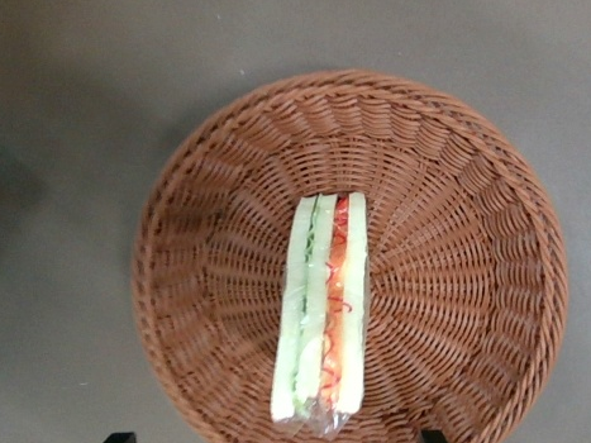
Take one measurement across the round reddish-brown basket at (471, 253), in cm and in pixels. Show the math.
Actual size ≈ 29.2 cm
Edge pixels: (148, 357), (551, 208)
Apparent size = sqrt((551 - 148)^2 + (357 - 208)^2) = 430 px
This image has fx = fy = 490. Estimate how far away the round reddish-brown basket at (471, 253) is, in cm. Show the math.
Depth = focal length * actual size / apparent size = 490 * 29.2 / 430 = 33.3 cm
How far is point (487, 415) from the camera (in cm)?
34.2
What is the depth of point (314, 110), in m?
0.322
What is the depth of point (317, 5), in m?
0.349
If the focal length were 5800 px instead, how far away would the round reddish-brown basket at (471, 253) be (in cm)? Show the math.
Depth = focal length * actual size / apparent size = 5800 * 29.2 / 430 = 393.9 cm
